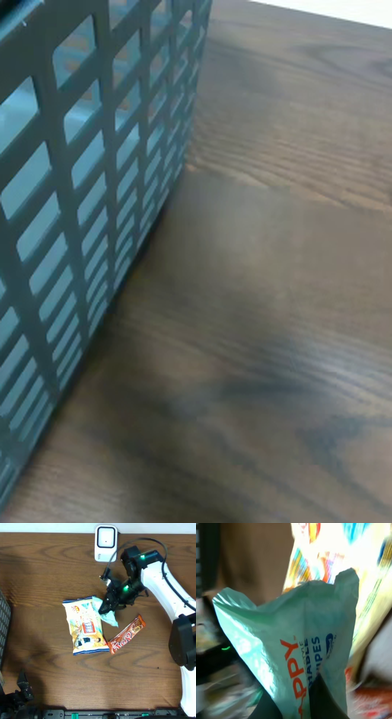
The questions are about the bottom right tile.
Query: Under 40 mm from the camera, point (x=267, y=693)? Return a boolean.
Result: false
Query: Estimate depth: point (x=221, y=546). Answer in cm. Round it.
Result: 37 cm
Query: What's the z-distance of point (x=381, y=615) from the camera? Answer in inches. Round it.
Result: 6 in
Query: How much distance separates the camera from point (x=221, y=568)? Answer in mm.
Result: 411 mm
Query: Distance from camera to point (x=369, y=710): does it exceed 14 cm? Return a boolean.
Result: true
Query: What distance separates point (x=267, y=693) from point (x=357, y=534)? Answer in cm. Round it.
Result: 12 cm
